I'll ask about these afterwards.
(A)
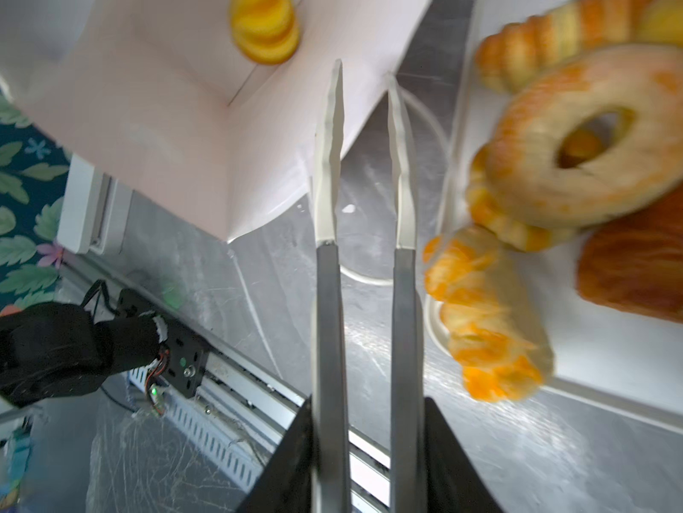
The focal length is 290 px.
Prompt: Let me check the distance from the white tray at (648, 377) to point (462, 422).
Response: Looks like 5.2 inches.

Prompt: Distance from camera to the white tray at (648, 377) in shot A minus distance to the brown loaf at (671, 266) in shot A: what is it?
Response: Roughly 1.2 inches farther from the camera.

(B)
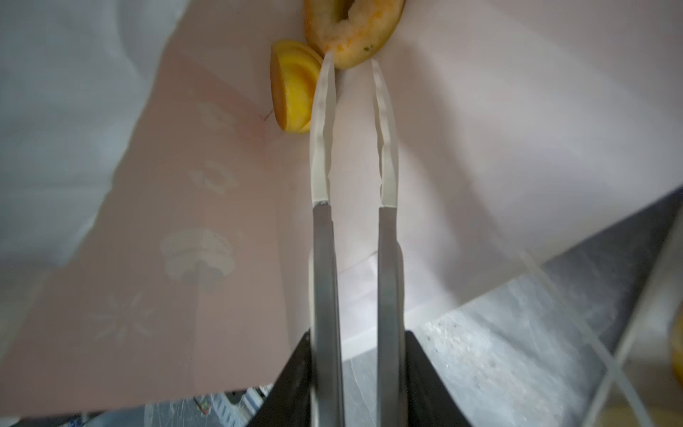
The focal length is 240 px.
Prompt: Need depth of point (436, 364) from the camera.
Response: Maybe 7.5 inches.

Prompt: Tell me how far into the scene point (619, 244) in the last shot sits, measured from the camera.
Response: Roughly 5.6 inches from the viewpoint.

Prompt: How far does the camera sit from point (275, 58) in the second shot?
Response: Roughly 7.2 inches from the viewpoint.

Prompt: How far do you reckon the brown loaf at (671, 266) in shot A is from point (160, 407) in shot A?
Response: My estimate is 20.4 inches.

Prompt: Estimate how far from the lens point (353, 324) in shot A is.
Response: 11.4 inches, roughly.

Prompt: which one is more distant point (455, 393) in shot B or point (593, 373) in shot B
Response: Point (455, 393) in shot B sits farther back.

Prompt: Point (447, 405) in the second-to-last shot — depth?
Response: The depth is 9.6 inches.

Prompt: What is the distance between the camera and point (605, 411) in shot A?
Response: It's 7.5 inches away.

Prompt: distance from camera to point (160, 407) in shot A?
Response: Roughly 15.7 inches.

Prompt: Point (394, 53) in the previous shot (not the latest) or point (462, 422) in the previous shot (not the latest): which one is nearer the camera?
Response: Point (394, 53) in the previous shot (not the latest) is nearer.

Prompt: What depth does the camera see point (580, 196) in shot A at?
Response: It's 5.3 inches away.

